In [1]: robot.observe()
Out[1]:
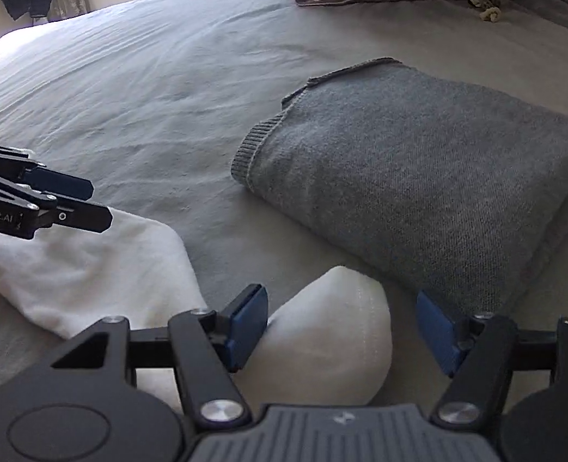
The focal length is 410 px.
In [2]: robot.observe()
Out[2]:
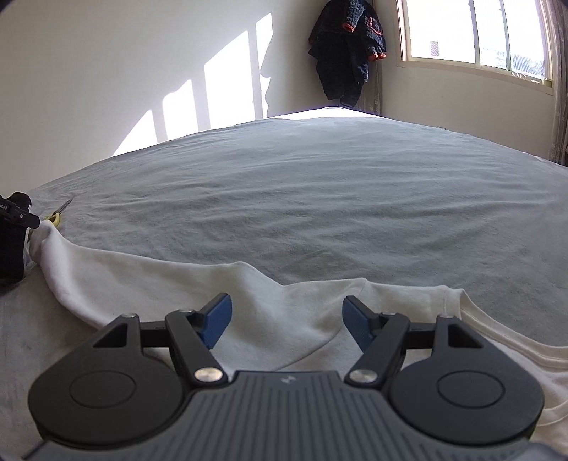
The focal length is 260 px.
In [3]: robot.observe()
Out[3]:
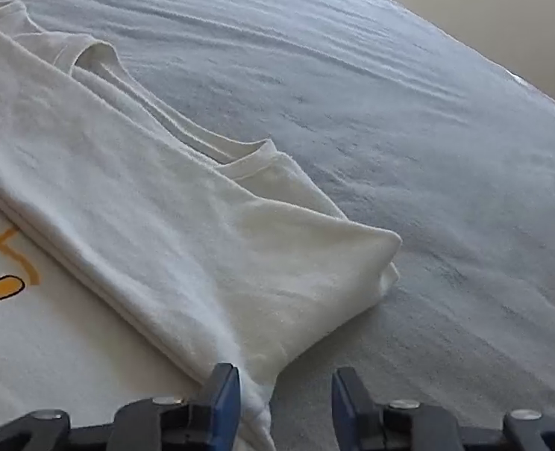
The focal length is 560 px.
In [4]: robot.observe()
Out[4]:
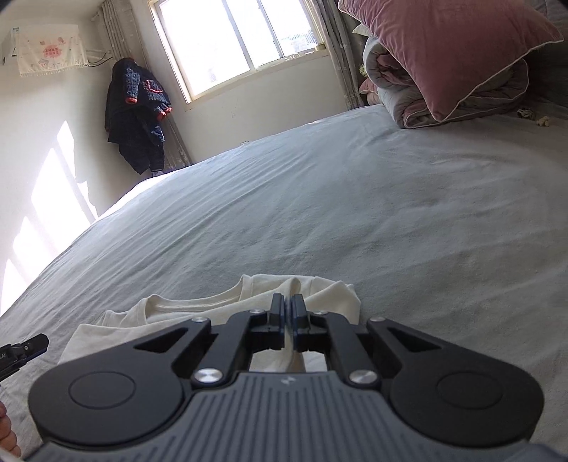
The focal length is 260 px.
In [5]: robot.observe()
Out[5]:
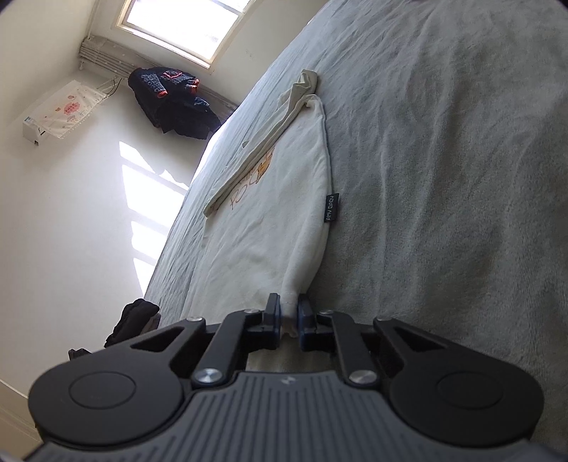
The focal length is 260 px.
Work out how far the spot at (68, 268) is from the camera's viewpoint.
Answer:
144.1 centimetres
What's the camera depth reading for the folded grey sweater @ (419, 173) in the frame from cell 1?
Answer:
18.4 centimetres
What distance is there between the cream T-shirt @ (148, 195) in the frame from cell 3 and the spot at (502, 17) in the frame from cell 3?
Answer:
229.1 centimetres
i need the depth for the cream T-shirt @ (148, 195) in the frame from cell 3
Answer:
25.1 centimetres
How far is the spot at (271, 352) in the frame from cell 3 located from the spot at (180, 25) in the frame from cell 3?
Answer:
40.0 centimetres
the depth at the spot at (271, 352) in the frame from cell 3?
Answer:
20.1 centimetres
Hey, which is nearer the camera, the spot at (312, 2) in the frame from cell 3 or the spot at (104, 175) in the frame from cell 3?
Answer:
The spot at (104, 175) in the frame from cell 3
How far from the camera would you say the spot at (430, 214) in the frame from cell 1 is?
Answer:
17.5 centimetres
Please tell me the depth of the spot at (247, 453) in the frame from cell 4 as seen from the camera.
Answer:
3.6 centimetres
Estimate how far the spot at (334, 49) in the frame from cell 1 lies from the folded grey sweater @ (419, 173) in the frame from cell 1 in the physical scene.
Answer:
32.2 centimetres
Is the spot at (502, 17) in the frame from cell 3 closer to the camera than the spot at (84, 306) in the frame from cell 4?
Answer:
No
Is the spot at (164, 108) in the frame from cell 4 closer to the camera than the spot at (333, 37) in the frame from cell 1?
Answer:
No
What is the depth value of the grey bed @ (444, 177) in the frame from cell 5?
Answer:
13.1 centimetres
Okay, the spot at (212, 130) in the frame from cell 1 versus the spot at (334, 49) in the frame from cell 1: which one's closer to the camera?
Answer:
The spot at (212, 130) in the frame from cell 1
